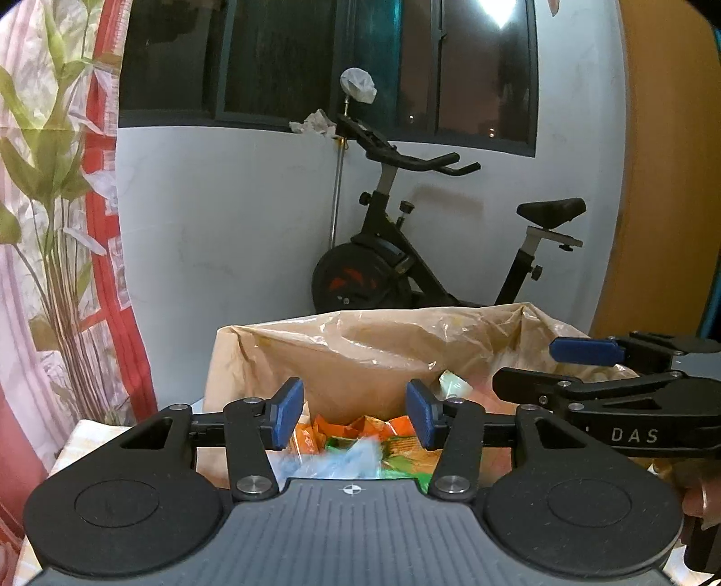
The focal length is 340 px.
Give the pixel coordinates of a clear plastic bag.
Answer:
(279, 356)

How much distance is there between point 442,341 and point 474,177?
3.846ft

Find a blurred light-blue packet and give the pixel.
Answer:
(347, 462)

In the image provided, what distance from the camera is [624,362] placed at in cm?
16.7

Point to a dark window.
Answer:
(279, 59)

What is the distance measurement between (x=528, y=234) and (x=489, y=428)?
106.2 centimetres

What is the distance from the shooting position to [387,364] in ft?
0.935

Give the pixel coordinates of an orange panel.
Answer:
[666,171]

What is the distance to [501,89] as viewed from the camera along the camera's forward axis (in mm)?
1119

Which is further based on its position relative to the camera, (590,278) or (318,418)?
(590,278)

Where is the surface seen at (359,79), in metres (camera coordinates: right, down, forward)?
(0.040, -1.086, 1.359)

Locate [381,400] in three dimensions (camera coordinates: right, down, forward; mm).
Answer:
(26, 84, 294)

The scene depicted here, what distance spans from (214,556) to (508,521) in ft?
0.164

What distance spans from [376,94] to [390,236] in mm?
842

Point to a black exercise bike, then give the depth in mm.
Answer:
(405, 253), 1241 mm

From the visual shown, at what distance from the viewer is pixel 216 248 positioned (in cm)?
107.9

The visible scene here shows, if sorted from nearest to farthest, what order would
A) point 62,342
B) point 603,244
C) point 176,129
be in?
point 62,342 < point 176,129 < point 603,244

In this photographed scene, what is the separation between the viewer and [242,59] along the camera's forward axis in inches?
41.10

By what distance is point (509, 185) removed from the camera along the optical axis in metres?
1.173

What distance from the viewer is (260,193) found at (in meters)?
1.190

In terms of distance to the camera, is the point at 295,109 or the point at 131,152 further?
the point at 295,109

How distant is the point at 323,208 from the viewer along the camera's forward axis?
1527 millimetres
